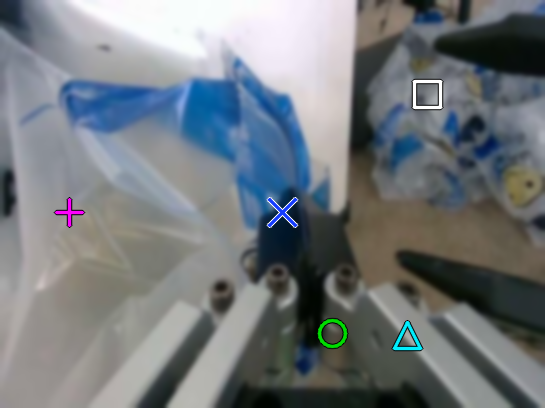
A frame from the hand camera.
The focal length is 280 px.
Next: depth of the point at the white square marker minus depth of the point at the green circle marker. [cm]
74.3
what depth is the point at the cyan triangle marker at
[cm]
6.7
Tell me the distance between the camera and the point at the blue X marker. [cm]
12.8
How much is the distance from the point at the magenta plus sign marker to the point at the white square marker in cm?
91.8
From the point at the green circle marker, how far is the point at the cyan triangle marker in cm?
3.0
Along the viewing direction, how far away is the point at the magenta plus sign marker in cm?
23.5
